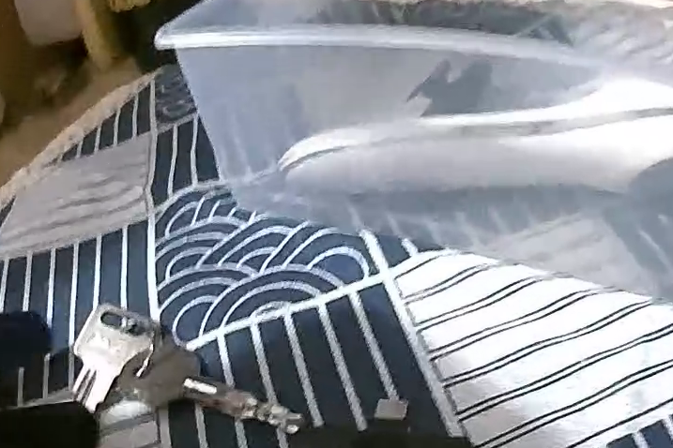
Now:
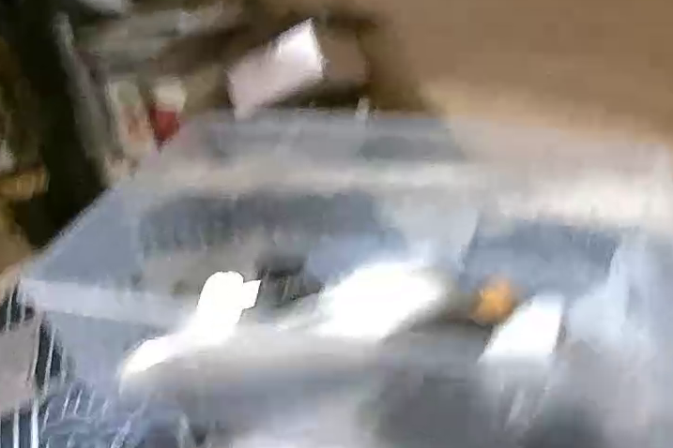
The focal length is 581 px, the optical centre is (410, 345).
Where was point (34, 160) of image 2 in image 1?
out of view
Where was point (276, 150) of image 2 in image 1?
out of view
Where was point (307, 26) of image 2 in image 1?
out of view
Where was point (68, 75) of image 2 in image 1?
out of view
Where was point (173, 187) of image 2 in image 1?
out of view
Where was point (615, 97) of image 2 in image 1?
out of view
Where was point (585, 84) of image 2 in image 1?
out of view
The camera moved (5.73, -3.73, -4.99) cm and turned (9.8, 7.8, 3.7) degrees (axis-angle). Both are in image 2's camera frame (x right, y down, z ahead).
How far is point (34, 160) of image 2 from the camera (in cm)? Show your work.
In image 1: out of view, so can't triangulate
Estimated depth: about 30.7 cm
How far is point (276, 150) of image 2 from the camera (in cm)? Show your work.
In image 1: out of view, so can't triangulate
Estimated depth: about 31.1 cm
